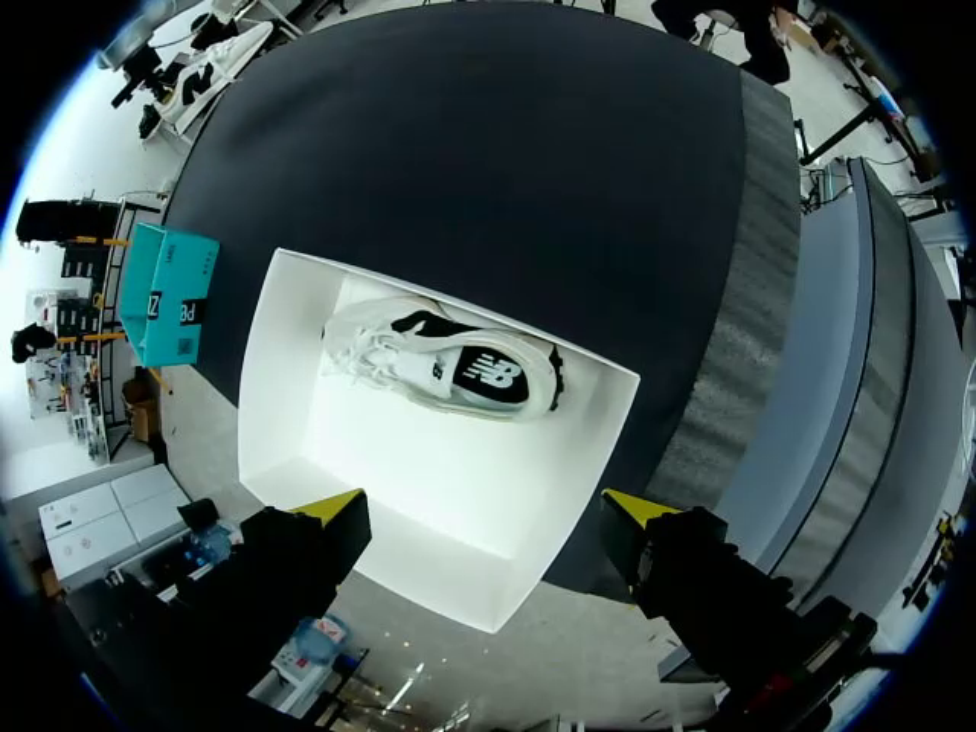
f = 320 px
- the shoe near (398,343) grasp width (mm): 88
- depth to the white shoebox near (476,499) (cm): 40.0
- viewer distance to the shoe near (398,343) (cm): 31.5
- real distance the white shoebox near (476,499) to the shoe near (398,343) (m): 0.225
